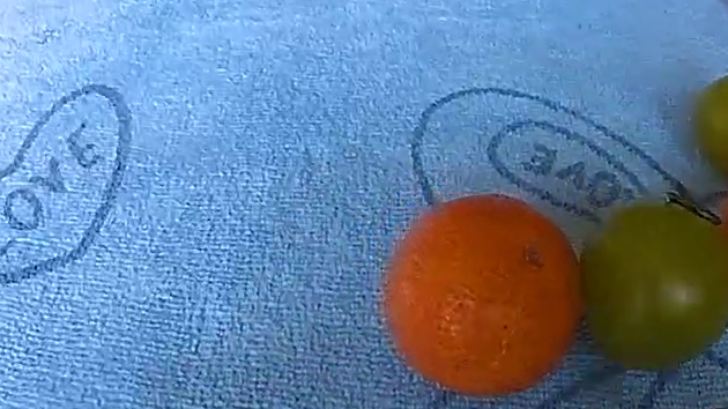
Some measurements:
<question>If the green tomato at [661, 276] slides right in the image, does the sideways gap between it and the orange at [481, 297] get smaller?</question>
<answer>no</answer>
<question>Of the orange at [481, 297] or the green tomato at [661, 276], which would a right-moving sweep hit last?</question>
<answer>the green tomato</answer>
